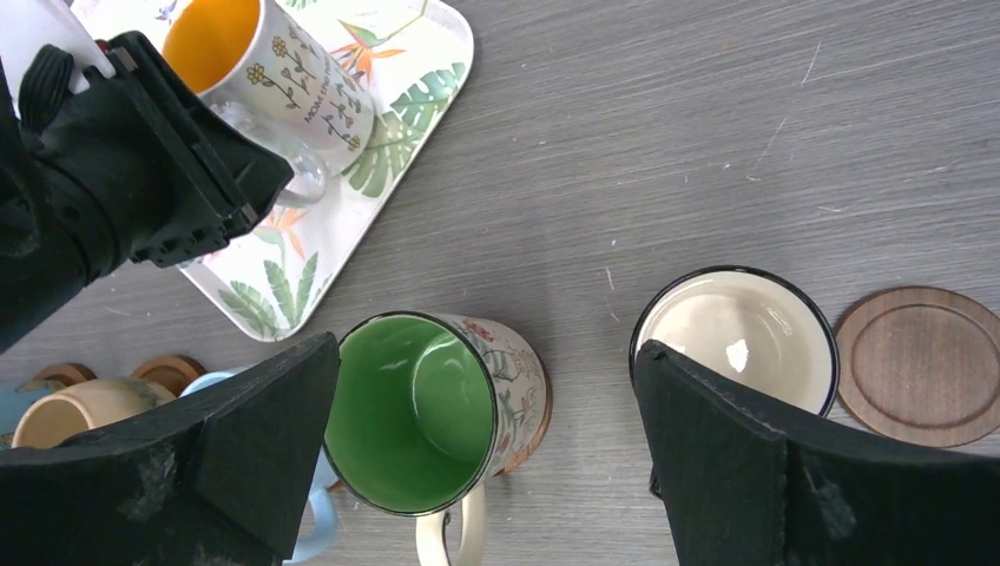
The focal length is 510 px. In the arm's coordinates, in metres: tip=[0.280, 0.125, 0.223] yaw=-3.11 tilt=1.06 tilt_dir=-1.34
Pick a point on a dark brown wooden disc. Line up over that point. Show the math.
Dark brown wooden disc: at (918, 335)
Spot straight below the gripper: (590, 360)
Gap right in the picture: about 0.185 m
Gap up in the picture: about 0.012 m
Picture right, in the arm's axes = (cos(yaw), sin(yaw)) = (cos(-3.11), sin(-3.11)) = (-1.000, -0.032)
Picture up, in the arm's axes = (-sin(yaw), cos(yaw)) = (0.032, -1.000)
Move = gap right * picture right + gap up * picture up = 0.185 * (-1.000, -0.032) + 0.012 * (0.032, -1.000) = (-0.185, -0.018) m
Target = tip + move = (0.280, 0.125) + (-0.185, -0.018) = (0.095, 0.107) m
Distance to move = sqrt((-0.185)^2 + (-0.018)^2) = 0.186 m
Already lined up (within 0.02 m)? 0.186 >= 0.02, so no
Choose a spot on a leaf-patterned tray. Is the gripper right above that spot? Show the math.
Leaf-patterned tray: at (397, 41)
Spot straight below the gripper: (590, 360)
Gap right in the picture: about -0.144 m
Gap up in the picture: about 0.257 m
Picture right, in the arm's axes = (cos(yaw), sin(yaw)) = (cos(-3.11), sin(-3.11)) = (-1.000, -0.032)
Picture up, in the arm's axes = (-sin(yaw), cos(yaw)) = (0.032, -1.000)
Move = gap right * picture right + gap up * picture up = -0.144 * (-1.000, -0.032) + 0.257 * (0.032, -1.000) = (0.152, -0.252) m
Target = tip + move = (0.280, 0.125) + (0.152, -0.252) = (0.432, -0.127) m
Distance to move = sqrt(0.152^2 + (-0.252)^2) = 0.294 m
Lined up (within 0.02 m)? 0.294 >= 0.02, so no
